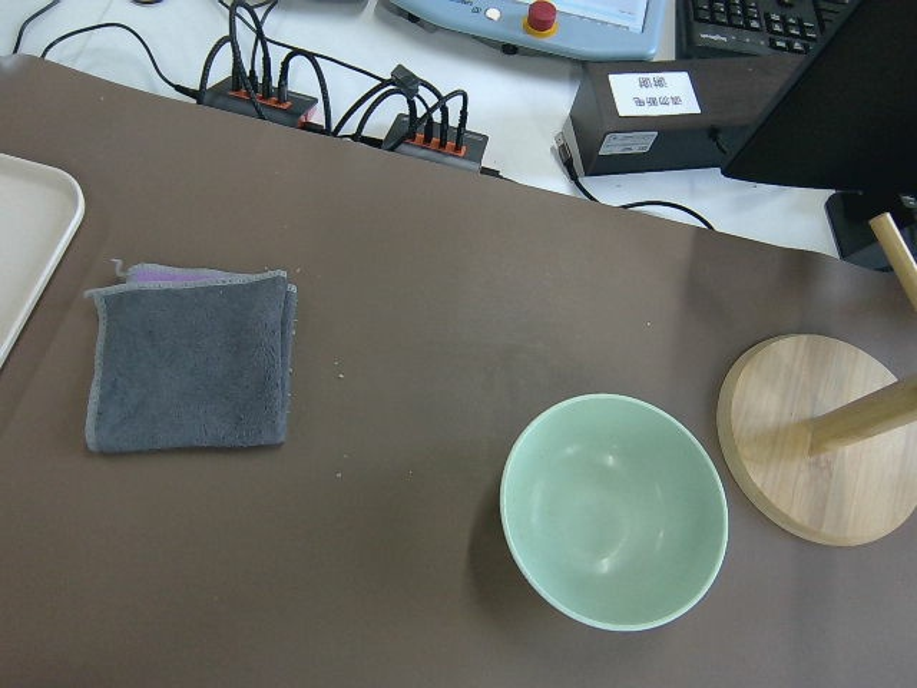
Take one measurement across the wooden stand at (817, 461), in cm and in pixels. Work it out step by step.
True span: about 14.7 cm
Endpoints: (817, 336), (817, 541)
Apparent span = 541 - 336 = 205 px
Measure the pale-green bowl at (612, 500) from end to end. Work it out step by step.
True span: about 13.2 cm
Endpoints: (613, 396), (613, 629)
Apparent span = 629 - 396 = 233 px
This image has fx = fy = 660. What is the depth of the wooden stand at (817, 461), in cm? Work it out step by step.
Depth = focal length * true span / apparent span = 660 * 14.7 / 205 = 47.3 cm
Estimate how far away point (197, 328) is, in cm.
44.9
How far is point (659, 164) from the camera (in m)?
0.66
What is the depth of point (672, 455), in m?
0.41
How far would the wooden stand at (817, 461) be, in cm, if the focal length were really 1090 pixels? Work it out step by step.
Depth = focal length * true span / apparent span = 1090 * 14.7 / 205 = 78.2 cm
